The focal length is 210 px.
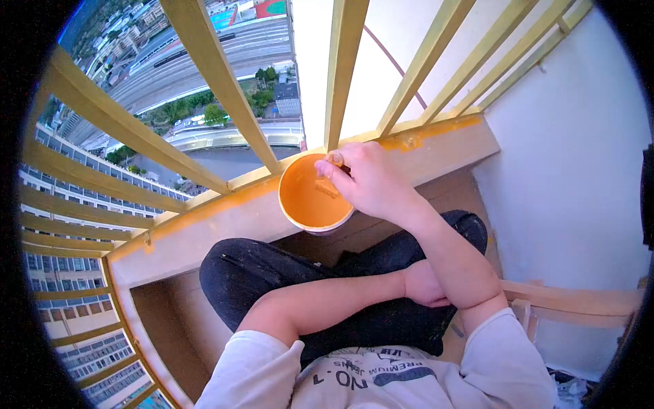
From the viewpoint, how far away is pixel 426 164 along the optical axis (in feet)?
1.513

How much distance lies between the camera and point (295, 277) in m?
0.341

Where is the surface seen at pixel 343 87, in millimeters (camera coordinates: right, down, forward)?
(6, -129, 223)

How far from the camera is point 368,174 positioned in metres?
0.228

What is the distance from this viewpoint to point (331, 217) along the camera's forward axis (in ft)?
1.219

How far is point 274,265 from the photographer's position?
0.331 metres

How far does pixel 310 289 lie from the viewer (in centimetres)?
30.4

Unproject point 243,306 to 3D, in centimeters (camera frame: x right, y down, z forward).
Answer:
(-15.2, 17.4, 27.7)

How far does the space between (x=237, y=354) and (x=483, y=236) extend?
19.65 inches

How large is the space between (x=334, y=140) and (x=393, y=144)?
0.168 meters

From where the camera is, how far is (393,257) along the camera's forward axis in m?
0.456

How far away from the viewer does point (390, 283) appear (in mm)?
356

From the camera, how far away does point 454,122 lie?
19.64 inches

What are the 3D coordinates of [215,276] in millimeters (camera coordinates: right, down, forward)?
(-197, 126, 277)
